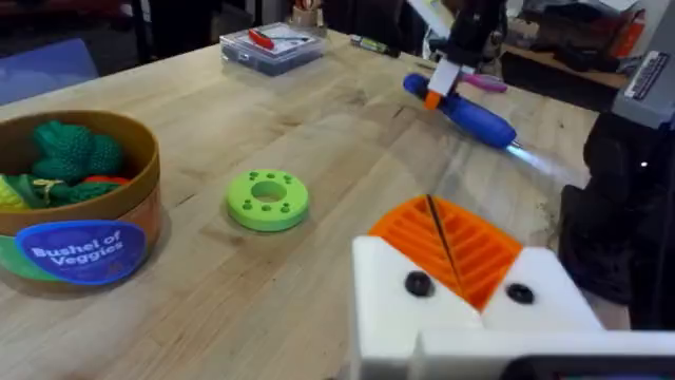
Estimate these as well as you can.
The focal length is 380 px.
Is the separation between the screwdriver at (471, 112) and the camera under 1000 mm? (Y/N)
Y
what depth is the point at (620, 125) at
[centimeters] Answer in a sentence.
From where the picture was taken, the point at (620, 125) is about 37.1 cm away.
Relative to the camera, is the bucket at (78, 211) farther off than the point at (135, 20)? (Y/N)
N
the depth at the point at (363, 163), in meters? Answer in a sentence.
The point at (363, 163) lies at roughly 0.525 m from the camera.
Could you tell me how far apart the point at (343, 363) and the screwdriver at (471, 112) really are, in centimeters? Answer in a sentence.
From the point at (343, 363) to the screwdriver at (471, 112) it is 46.9 cm.
